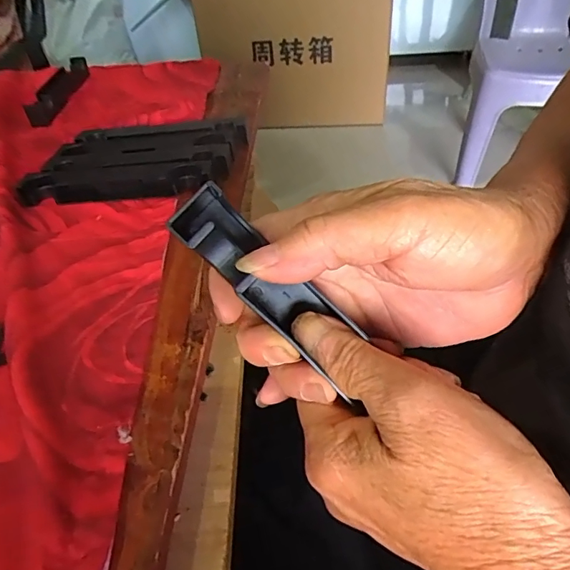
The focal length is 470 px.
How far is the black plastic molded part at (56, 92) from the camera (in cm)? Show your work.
Opposite edges: (86, 60), (30, 123)
Actual size ≈ 12.5 cm
Size in pixels = √((86 − 30)² + (123 − 60)²) = 84 px
Distance = focal length × actual size / size in pixels = 470 × 12.5 / 84 = 69.9 cm
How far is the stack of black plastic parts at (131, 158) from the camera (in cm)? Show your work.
Opposite edges: (27, 174), (238, 155)
Actual size ≈ 22.9 cm
Size in pixels = √((238 − 27)² + (174 − 155)²) = 212 px
Distance = focal length × actual size / size in pixels = 470 × 22.9 / 212 = 50.8 cm
